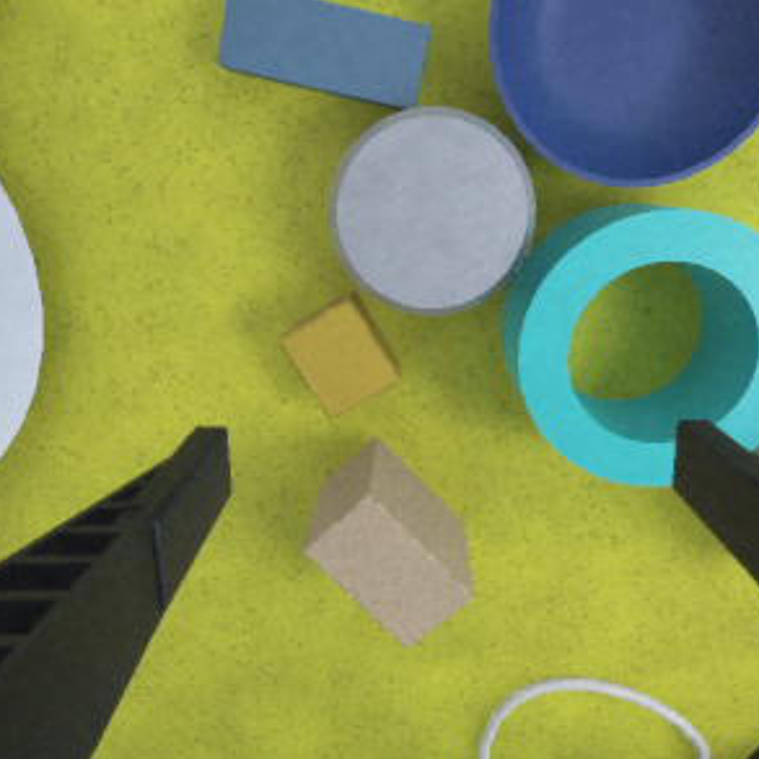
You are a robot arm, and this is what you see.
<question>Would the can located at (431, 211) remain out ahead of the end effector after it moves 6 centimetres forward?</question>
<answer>yes</answer>
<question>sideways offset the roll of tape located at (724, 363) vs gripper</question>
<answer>right 13.0 centimetres</answer>
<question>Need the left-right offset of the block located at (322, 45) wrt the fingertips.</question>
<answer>left 4.4 centimetres</answer>
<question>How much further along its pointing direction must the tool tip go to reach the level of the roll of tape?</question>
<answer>~12.6 centimetres</answer>
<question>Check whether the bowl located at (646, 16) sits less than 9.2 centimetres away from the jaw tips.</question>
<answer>no</answer>
